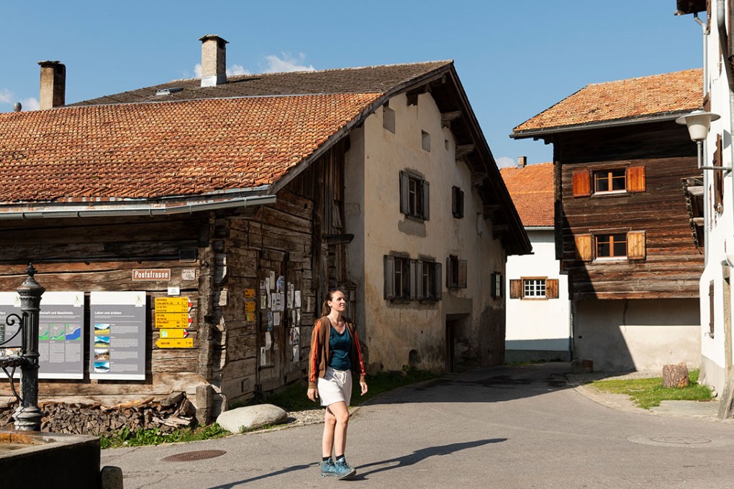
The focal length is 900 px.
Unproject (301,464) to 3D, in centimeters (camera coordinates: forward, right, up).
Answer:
(955, -69, -235)

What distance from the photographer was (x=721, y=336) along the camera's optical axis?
15.3 meters

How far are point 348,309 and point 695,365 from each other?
473 inches

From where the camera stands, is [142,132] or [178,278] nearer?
[178,278]

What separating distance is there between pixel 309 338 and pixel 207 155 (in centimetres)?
424

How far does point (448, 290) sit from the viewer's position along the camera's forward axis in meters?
25.9

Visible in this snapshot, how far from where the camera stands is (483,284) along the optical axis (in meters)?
30.0

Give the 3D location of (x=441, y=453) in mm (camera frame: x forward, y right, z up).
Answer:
(10183, 851, -2384)

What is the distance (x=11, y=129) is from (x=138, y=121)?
3172 mm

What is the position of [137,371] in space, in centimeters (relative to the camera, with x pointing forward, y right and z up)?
(1310, -331, -185)

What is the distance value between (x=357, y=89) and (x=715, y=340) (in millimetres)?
9668

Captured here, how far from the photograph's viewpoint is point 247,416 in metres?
12.7

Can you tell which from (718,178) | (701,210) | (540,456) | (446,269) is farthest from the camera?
(446,269)

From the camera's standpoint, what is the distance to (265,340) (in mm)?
15143

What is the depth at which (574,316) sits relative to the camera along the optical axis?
27.2 meters

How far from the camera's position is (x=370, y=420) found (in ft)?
44.6

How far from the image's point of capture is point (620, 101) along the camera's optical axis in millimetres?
26552

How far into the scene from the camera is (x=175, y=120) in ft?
61.3

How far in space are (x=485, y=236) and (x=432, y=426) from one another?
712 inches

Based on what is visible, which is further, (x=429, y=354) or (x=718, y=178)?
(x=429, y=354)

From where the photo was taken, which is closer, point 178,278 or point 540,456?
point 540,456

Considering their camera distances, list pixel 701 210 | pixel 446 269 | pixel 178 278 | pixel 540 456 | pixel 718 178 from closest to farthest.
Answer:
pixel 540 456 < pixel 178 278 < pixel 718 178 < pixel 701 210 < pixel 446 269

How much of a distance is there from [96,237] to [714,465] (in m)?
9.07
